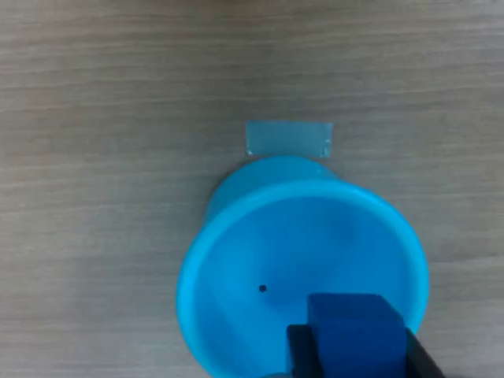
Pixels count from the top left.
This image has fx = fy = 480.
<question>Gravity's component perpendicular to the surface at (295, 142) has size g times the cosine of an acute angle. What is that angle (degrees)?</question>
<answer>1</answer>
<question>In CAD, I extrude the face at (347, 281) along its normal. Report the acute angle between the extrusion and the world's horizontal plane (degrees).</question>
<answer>8</answer>
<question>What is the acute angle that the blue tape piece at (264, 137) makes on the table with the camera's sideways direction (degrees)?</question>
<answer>3</answer>
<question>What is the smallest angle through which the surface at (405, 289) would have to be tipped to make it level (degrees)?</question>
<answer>81</answer>
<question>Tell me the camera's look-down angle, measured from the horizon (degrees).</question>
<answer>71</answer>
